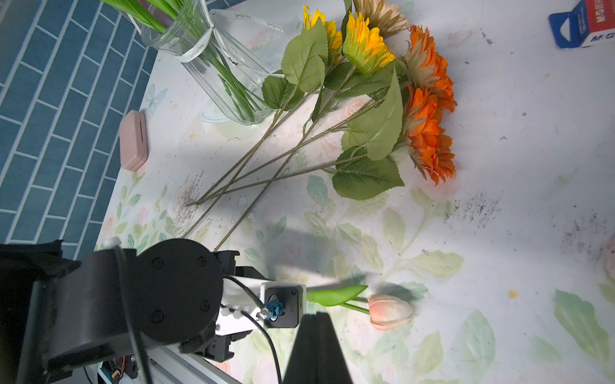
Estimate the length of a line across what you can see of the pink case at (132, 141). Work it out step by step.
Physical size: about 16.0 cm
Endpoints: (131, 110), (134, 170)
Size in pixels = sqrt((134 - 131)^2 + (170 - 110)^2) = 60 px
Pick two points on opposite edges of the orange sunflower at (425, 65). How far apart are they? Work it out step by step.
Physical size: about 9.1 cm
Endpoints: (410, 39), (452, 111)
Size in pixels = sqrt((452 - 410)^2 + (111 - 39)^2) = 83 px
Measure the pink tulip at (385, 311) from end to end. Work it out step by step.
Physical size: about 4.7 cm
Endpoints: (370, 313), (413, 309)
Size in pixels = sqrt((413 - 370)^2 + (313 - 309)^2) = 43 px
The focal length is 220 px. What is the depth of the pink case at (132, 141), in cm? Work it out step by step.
Depth = focal length * physical size / size in pixels = 220 * 16.0 / 60 = 58.7 cm
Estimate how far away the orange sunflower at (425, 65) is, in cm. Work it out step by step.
Depth = focal length * physical size / size in pixels = 220 * 9.1 / 83 = 24.1 cm
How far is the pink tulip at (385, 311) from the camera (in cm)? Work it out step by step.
Depth = focal length * physical size / size in pixels = 220 * 4.7 / 43 = 24.0 cm
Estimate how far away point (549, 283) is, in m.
0.20
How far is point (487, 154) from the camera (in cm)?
24.7
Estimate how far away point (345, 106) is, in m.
0.34
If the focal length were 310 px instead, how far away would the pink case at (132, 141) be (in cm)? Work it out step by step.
Depth = focal length * physical size / size in pixels = 310 * 16.0 / 60 = 82.7 cm
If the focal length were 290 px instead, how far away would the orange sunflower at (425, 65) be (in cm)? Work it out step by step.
Depth = focal length * physical size / size in pixels = 290 * 9.1 / 83 = 31.8 cm
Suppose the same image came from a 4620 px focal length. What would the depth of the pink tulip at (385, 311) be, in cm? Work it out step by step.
Depth = focal length * physical size / size in pixels = 4620 * 4.7 / 43 = 505.0 cm
